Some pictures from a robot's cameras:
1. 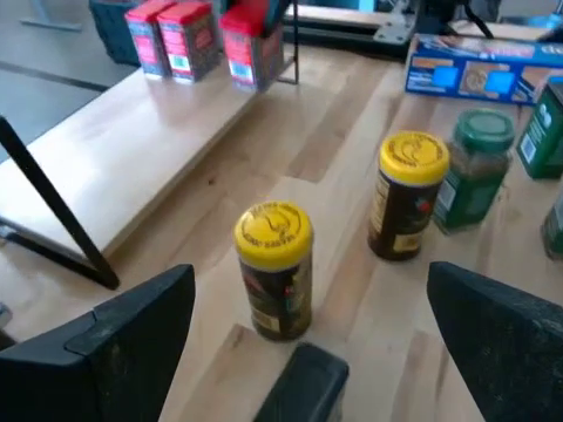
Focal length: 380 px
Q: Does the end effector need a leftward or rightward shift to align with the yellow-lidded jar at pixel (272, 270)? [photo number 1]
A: left
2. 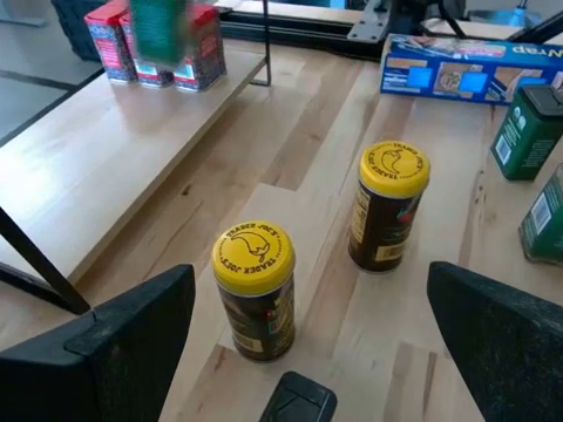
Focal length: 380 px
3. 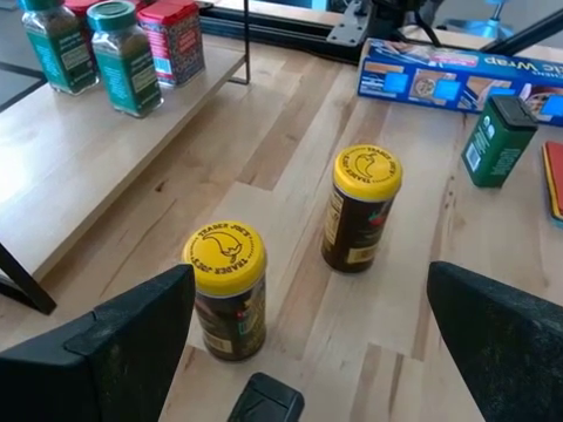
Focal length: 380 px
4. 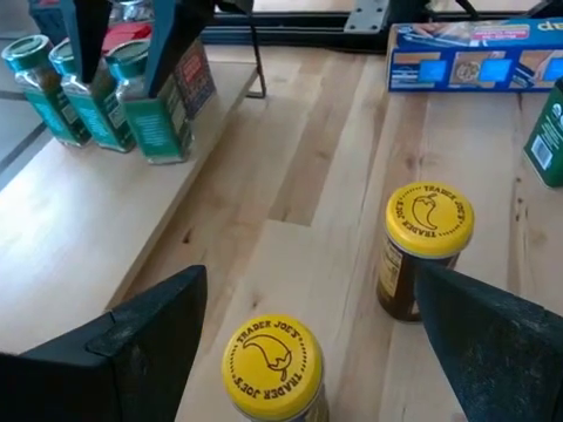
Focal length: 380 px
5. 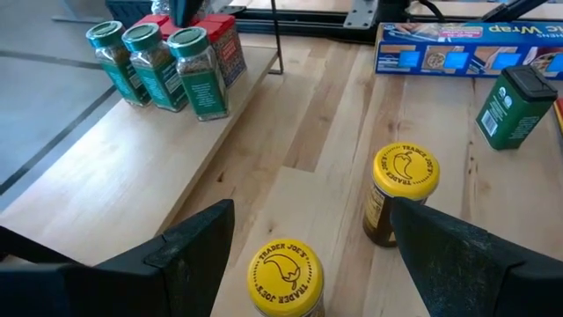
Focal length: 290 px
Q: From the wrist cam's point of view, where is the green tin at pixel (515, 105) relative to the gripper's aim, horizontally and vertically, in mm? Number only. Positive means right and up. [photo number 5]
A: 243, 8
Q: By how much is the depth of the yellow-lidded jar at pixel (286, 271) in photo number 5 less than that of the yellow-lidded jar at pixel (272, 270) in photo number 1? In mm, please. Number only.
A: 51
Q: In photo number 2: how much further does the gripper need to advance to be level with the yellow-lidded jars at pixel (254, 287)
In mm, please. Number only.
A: 88
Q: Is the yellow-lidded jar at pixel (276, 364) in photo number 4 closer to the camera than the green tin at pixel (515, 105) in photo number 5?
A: yes
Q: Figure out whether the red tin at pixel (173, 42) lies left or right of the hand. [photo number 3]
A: left
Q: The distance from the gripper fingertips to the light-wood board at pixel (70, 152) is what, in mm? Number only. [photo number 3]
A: 354
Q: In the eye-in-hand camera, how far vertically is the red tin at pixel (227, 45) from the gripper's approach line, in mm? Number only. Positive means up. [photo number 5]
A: 71
